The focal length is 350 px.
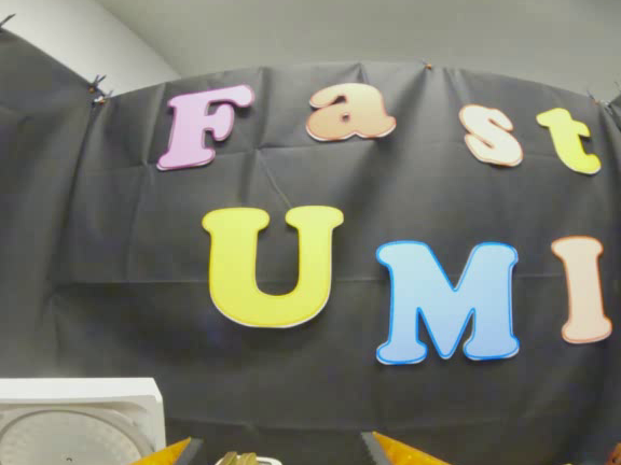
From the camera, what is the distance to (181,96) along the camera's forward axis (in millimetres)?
1119

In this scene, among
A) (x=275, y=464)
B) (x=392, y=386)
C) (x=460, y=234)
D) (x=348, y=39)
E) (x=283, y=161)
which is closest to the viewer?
(x=275, y=464)

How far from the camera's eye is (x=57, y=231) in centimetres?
93.1

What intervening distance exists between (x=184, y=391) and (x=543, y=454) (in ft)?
3.412

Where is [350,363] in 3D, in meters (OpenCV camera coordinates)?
(0.103, 0.350, 0.761)

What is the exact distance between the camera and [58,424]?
24.7 centimetres

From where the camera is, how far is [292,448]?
70.2 cm

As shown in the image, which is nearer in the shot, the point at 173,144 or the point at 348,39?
the point at 173,144

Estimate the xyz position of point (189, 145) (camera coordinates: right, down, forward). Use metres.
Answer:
(-0.379, -0.332, 1.039)

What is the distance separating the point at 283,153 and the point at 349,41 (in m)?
2.172

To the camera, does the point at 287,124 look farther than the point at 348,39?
No

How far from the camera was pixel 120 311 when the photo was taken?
0.857 meters

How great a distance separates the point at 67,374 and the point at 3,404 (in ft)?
2.624

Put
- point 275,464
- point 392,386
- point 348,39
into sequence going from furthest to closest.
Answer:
point 348,39
point 392,386
point 275,464

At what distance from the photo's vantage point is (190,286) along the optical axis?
86.6 centimetres

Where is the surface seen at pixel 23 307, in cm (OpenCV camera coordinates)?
(-85.3, 21.0, 74.1)

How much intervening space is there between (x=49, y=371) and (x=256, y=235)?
2.693 ft

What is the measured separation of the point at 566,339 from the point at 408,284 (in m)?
0.489

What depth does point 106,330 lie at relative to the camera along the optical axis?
2.757 ft

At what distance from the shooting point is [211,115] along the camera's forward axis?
1070mm

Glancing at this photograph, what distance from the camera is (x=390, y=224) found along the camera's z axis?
34.17 inches

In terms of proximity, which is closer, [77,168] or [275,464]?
[275,464]

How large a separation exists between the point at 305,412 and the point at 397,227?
22.69 inches
